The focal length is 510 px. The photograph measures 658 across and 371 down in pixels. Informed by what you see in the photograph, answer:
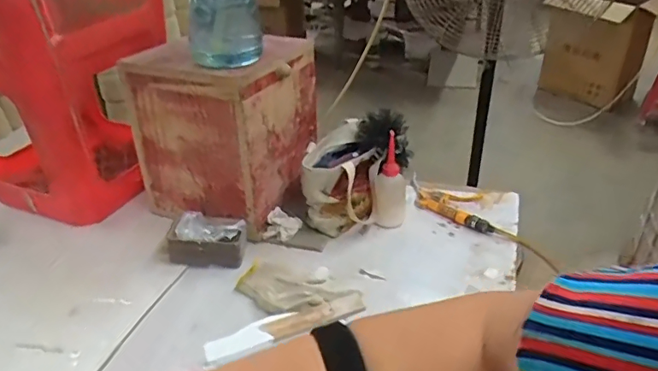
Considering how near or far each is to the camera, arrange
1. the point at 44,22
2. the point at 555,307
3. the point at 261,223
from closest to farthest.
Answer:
the point at 555,307 < the point at 44,22 < the point at 261,223

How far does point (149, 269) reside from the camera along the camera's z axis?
856 millimetres

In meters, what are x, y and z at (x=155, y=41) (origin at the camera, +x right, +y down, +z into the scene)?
(-0.362, -0.300, 1.059)

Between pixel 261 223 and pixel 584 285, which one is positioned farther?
pixel 261 223

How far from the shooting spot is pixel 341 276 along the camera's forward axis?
0.827 meters

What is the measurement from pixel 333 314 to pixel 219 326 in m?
0.214

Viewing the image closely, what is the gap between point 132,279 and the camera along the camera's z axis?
0.839 metres

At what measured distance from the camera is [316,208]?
3.023 feet

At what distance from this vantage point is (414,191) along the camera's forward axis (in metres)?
1.056

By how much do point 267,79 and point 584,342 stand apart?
689mm

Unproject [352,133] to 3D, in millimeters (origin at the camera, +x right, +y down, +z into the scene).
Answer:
(46, -100, 987)

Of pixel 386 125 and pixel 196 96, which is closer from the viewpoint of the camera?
pixel 196 96

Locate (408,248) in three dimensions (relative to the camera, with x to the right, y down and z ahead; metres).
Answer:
(0.140, 0.111, 0.902)

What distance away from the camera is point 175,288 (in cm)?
82.3

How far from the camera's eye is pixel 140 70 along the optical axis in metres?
0.852

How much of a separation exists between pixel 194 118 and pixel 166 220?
0.785ft

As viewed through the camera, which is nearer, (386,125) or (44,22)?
(44,22)

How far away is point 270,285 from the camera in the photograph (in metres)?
0.790

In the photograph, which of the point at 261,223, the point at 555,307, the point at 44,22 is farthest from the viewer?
the point at 261,223

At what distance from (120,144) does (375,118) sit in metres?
0.639

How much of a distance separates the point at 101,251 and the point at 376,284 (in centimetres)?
49.1

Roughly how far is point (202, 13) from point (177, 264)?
41.2 cm

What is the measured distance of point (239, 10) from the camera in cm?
79.0
